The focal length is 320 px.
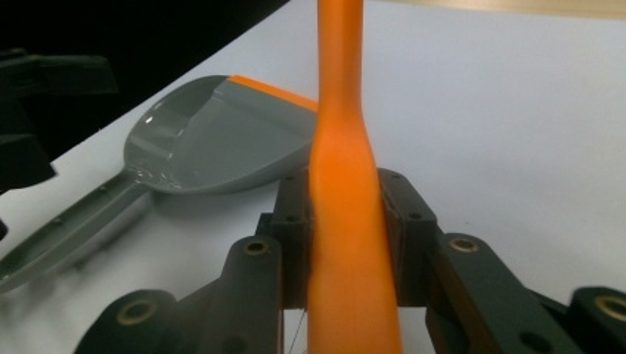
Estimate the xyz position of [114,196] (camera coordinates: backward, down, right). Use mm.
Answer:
(-217, 14, -135)

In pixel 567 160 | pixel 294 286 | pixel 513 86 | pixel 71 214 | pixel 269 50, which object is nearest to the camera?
pixel 294 286

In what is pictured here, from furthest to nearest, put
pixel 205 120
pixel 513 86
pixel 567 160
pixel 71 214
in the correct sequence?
1. pixel 205 120
2. pixel 513 86
3. pixel 71 214
4. pixel 567 160

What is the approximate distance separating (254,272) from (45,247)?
0.21 meters

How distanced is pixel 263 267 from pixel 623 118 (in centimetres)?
24.3

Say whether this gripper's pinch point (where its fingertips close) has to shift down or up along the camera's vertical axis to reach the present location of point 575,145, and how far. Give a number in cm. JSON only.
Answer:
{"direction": "up", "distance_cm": 2.5}

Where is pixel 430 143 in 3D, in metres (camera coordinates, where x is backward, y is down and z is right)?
(-0.223, -0.023, 0.082)

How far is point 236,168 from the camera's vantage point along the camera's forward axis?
0.845 feet

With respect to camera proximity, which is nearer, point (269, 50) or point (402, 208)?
point (402, 208)

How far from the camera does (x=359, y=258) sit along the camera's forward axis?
0.254 feet

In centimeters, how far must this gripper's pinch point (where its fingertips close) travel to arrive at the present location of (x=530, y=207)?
12.6

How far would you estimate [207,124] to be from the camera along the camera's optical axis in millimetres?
310

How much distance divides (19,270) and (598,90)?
1.256 ft

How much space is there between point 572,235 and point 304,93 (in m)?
0.23

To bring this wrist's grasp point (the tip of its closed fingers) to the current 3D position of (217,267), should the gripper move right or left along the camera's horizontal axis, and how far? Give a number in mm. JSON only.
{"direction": "left", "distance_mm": 69}

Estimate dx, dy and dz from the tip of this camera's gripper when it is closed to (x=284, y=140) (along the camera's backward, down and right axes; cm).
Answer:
(-15.0, -3.6, -3.2)

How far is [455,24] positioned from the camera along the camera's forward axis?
12.29 inches

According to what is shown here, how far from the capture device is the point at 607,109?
0.659 feet

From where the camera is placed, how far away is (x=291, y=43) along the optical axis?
0.38 metres

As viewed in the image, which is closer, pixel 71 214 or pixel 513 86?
pixel 71 214

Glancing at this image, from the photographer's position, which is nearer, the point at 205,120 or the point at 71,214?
the point at 71,214

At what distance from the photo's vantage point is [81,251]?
9.47 inches

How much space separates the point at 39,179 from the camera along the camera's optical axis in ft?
0.46

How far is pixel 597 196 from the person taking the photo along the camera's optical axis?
0.17 metres

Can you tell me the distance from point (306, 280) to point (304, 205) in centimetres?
1.9

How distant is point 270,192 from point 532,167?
167 mm

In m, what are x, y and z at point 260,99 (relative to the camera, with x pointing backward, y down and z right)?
(-0.306, -0.073, -0.050)
